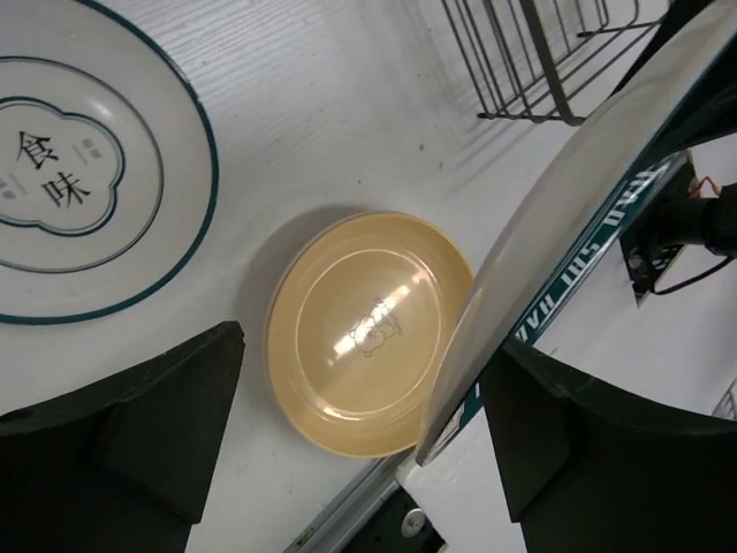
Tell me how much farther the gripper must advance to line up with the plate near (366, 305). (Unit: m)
Approx. 0.143 m
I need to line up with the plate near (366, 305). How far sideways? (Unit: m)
0.002 m right
